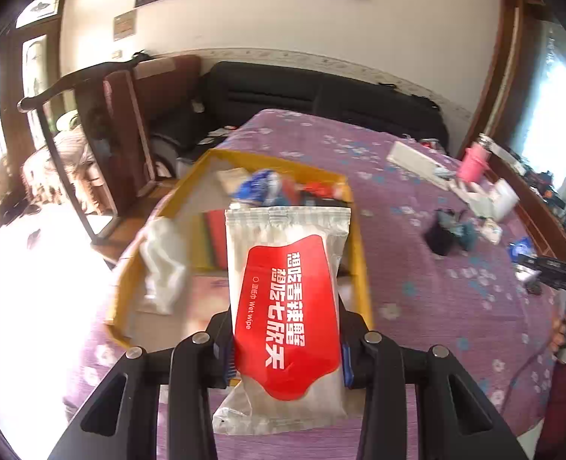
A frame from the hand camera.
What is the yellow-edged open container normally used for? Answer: Holding and storing items
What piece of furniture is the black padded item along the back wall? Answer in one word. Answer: Sofa
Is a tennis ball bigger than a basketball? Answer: No, a tennis ball is much smaller than a basketball.
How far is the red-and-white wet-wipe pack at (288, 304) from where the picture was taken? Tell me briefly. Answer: Looks like 89 mm.
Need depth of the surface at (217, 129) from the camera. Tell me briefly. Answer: About 1411 mm from the camera.
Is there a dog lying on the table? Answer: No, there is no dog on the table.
